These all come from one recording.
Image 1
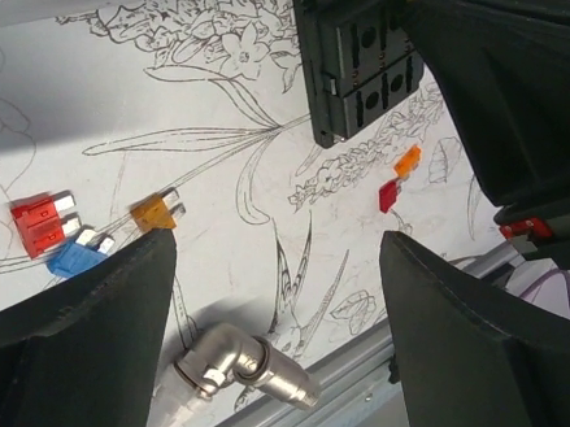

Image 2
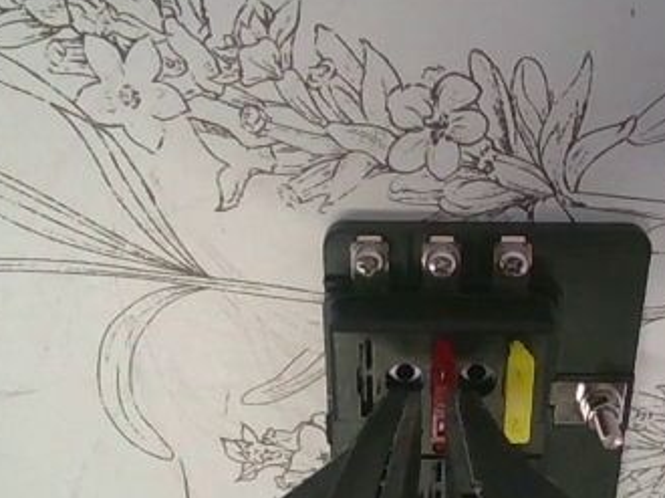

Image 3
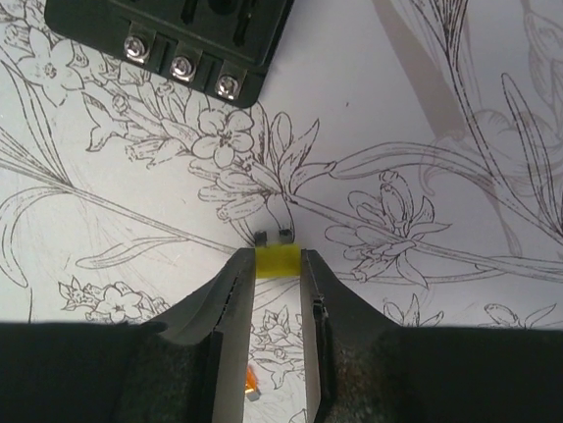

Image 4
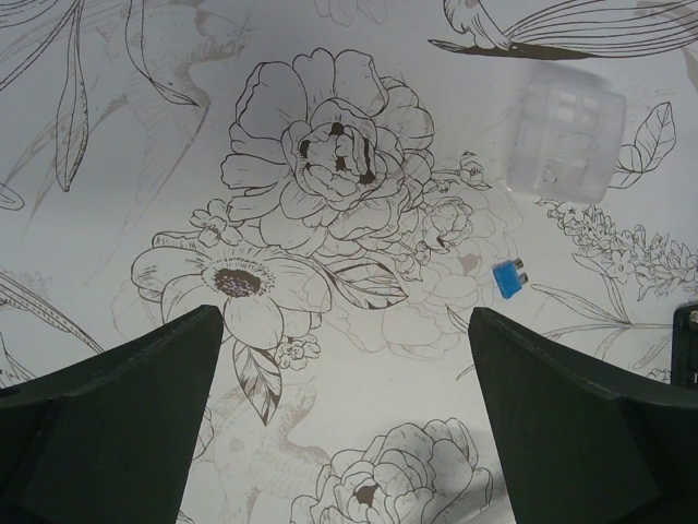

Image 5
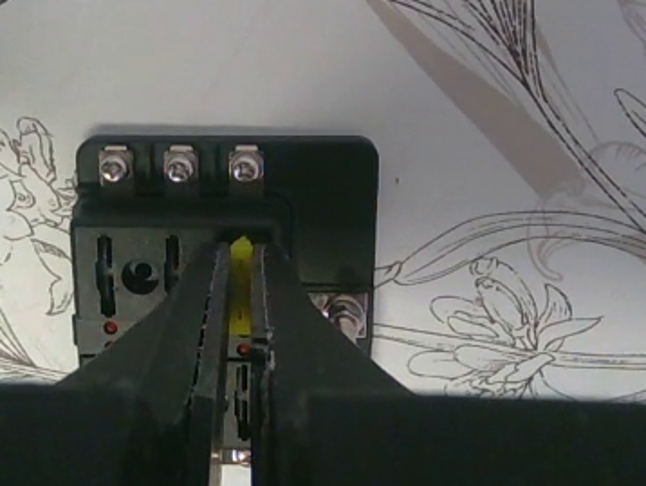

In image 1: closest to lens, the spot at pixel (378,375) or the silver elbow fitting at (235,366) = silver elbow fitting at (235,366)
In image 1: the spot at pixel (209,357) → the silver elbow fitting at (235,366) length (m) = 0.018
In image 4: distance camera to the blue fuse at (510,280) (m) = 0.251
